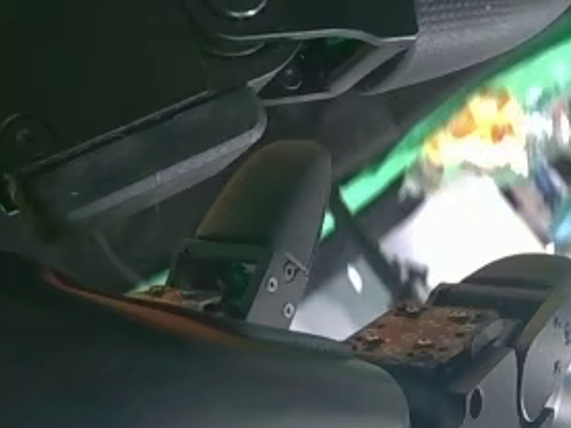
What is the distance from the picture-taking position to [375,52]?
0.095m

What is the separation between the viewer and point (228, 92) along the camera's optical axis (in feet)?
0.279

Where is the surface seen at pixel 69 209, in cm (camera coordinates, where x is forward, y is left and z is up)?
(7.8, 1.9, 0.0)

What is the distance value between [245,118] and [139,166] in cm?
1.2

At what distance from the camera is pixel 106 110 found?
7.9cm

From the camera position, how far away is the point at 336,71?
0.322 feet

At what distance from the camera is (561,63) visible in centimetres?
104.5

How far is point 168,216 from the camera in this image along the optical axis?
3.078 feet

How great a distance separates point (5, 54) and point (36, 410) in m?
0.033

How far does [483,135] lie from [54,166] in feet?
3.211

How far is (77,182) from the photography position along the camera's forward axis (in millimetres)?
78

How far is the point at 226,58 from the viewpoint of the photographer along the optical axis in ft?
0.280

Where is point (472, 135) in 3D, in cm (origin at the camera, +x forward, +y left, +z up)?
(101.7, -24.3, 10.2)

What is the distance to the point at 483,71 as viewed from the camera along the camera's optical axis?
98.1 cm

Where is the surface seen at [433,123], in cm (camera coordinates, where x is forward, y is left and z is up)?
(101.9, -19.1, 11.8)
